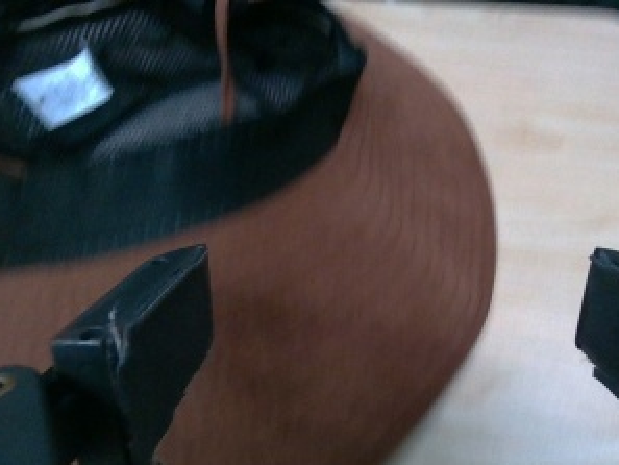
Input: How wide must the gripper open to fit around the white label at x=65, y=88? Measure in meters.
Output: 0.042 meters.
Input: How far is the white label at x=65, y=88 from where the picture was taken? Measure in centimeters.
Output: 25.0 centimeters.
